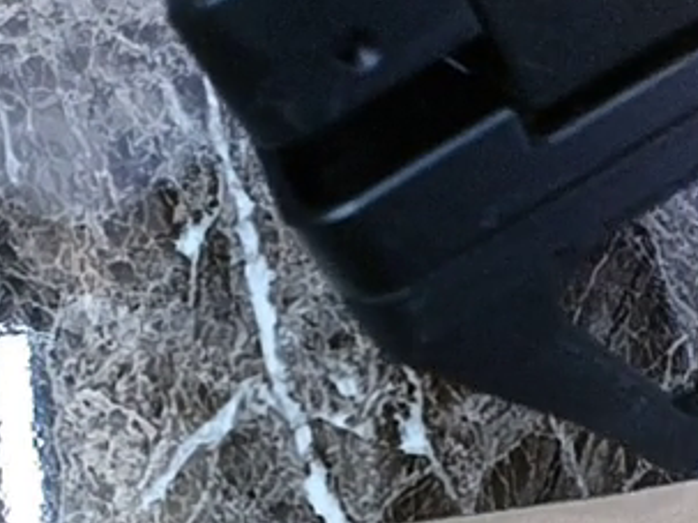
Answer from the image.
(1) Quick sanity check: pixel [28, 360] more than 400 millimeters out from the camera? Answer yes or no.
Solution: No.
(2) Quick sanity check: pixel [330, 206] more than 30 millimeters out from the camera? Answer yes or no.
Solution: Yes.
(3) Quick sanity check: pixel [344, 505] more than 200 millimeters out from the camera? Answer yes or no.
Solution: No.
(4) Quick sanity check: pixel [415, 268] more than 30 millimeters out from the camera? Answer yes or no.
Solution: Yes.
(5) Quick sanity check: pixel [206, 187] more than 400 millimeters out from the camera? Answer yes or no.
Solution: No.
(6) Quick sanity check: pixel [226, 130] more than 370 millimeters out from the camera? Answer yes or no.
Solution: No.
